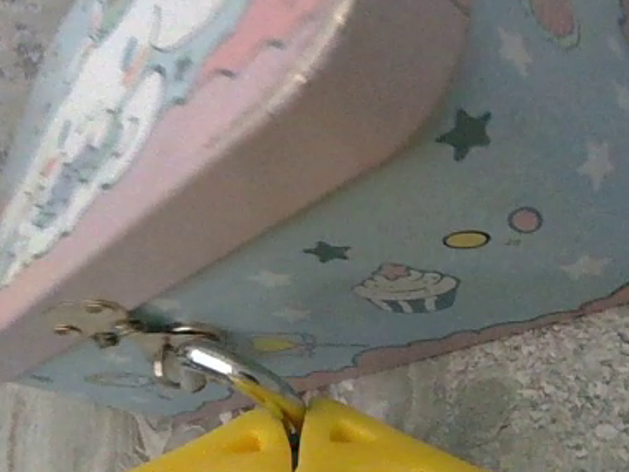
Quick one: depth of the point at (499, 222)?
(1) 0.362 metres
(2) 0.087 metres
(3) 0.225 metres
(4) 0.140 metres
2
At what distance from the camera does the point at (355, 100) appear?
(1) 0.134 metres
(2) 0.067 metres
2
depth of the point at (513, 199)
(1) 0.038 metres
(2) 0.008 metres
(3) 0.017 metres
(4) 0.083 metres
4
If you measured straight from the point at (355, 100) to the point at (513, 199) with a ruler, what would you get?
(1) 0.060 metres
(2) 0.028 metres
2
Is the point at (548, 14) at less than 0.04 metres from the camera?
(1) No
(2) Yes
1
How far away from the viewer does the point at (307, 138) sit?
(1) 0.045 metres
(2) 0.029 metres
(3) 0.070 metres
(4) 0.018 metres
3
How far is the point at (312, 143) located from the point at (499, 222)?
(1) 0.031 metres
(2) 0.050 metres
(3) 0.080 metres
1
